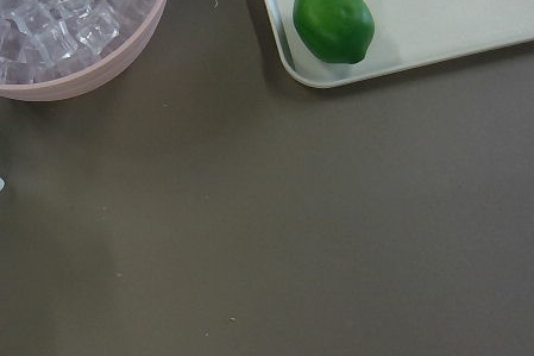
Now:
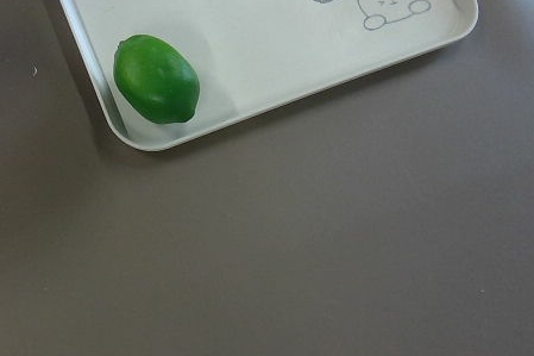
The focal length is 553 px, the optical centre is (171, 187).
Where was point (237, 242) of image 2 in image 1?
[386, 181]
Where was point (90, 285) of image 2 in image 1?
[247, 199]
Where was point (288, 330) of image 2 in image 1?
[424, 266]
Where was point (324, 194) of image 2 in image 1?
[476, 149]
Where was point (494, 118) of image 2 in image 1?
out of view
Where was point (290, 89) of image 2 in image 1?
[457, 46]
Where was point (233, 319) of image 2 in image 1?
[374, 249]
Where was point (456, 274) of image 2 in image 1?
out of view
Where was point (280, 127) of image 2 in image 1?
[441, 81]
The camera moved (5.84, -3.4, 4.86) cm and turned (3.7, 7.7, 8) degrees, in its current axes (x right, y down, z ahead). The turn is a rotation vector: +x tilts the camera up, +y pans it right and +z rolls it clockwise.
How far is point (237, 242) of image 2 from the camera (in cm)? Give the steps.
Match in image 1: (386, 181)
Lens distortion: small
With the camera's turn undone = (386, 181) rotated by (-3.7, -7.7, -8) degrees = (304, 193)
Parallax in x = 304 - 237 = 67 px
Pixels from centre = 304 - 171 = 133 px
Depth = (focal length * move right - pixels from centre * move ahead) / parallax = (553 * 5.84 - 133 * 4.86) / 67 = (3229.52 - 646.38) / 67 = 2583.14 / 67 = 38.6 cm
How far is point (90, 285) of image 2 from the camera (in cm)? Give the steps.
Match in image 1: (247, 199)
Lens distortion: small
With the camera's turn undone = (247, 199) rotated by (-3.7, -7.7, -8) degrees = (176, 229)
Parallax in x = 176 - 90 = 86 px
Pixels from centre = 176 - 171 = 5 px
Depth = (focal length * move right - pixels from centre * move ahead) / parallax = (553 * 5.84 - 5 * 4.86) / 86 = (3229.52 - 24.3) / 86 = 3205.22 / 86 = 37.3 cm
